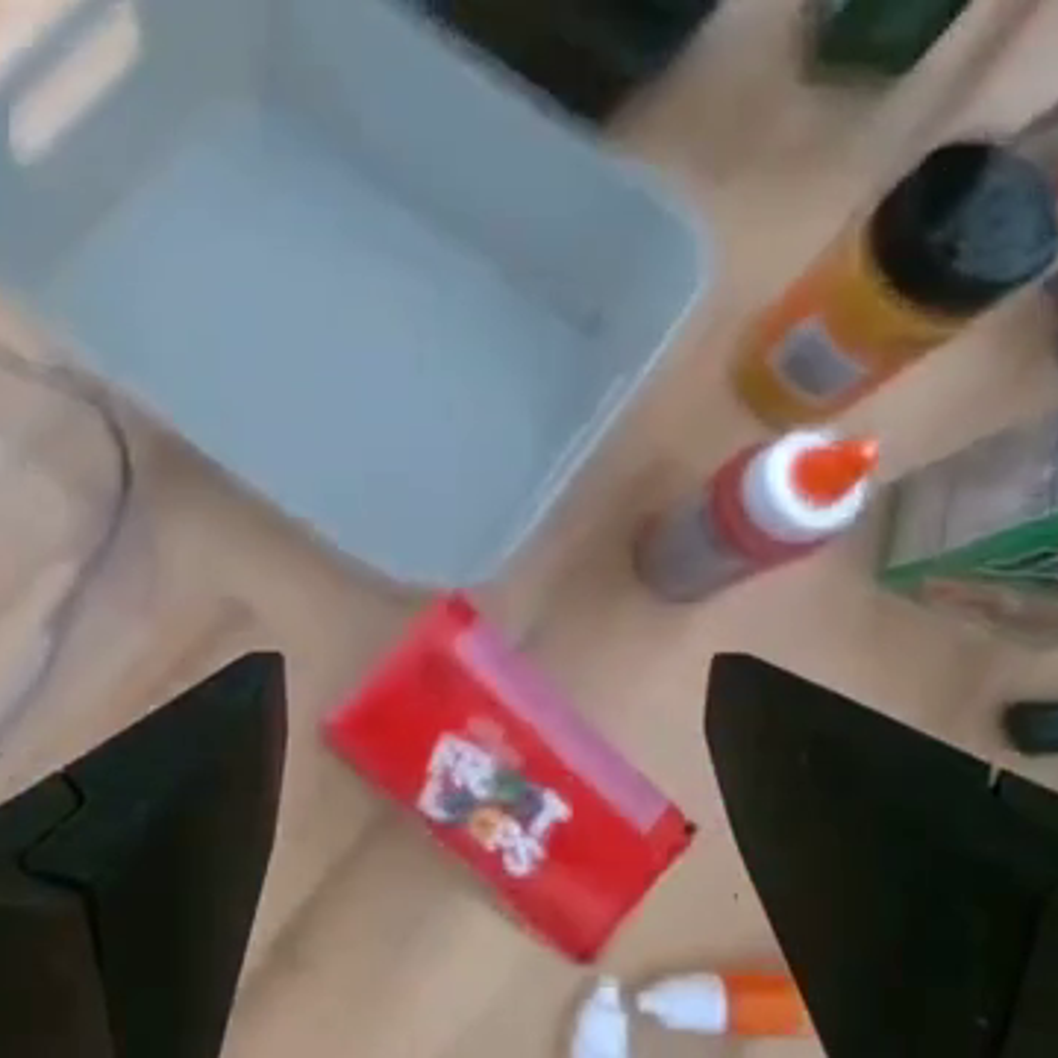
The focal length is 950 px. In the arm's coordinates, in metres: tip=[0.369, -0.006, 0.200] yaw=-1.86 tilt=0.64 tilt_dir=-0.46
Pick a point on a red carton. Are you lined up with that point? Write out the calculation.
Red carton: pixel (504, 780)
Where the gripper would land if lowered vertically: (411, 751)
Error right in the image ≈ 0.018 m
Error up in the image ≈ -0.006 m
Image right, in the arm's axes = (cos(yaw), sin(yaw)) = (cos(-1.86), sin(-1.86)) = (-0.285, -0.958)
Image up, in the arm's axes = (-sin(yaw), cos(yaw)) = (0.958, -0.285)
Move = error right * image right + error up * image up = 0.018 * (-0.285, -0.958) + (-0.006) * (0.958, -0.285) = (-0.011, -0.016) m
New position = tip + move = (0.369, -0.006) + (-0.011, -0.016) = (0.358, -0.022) m
Length of the move = sqrt((-0.011)^2 + (-0.016)^2) = 0.019 m
Lined up (within 0.02 m)? 0.019 < 0.02, so yes
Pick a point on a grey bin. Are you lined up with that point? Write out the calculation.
Grey bin: pixel (321, 280)
Where the gripper would land if lowered vertically: (411, 751)
Error right in the image ≈ -0.020 m
Error up in the image ≈ 0.172 m
Image right, in the arm's axes = (cos(yaw), sin(yaw)) = (cos(-1.86), sin(-1.86)) = (-0.285, -0.958)
Image up, in the arm's axes = (-sin(yaw), cos(yaw)) = (0.958, -0.285)
Move = error right * image right + error up * image up = -0.020 * (-0.285, -0.958) + 0.172 * (0.958, -0.285) = (0.170, -0.030) m
New position = tip + move = (0.369, -0.006) + (0.170, -0.030) = (0.539, -0.036) m
Length of the move = sqrt(0.170^2 + (-0.030)^2) = 0.173 m
Lined up (within 0.02 m)? 0.173 >= 0.02, so no
